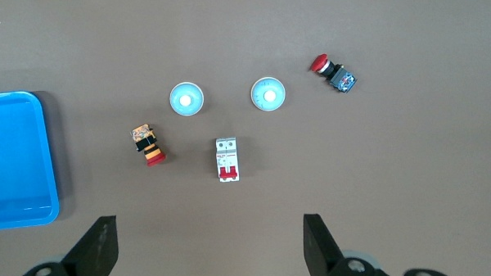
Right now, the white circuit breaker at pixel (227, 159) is 401 millimeters from the gripper tips.
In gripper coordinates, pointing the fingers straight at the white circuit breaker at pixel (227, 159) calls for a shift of 9 millimeters to the right and 82 millimeters down.
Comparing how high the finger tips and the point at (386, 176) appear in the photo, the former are lower.
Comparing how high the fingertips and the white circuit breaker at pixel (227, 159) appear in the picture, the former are lower.
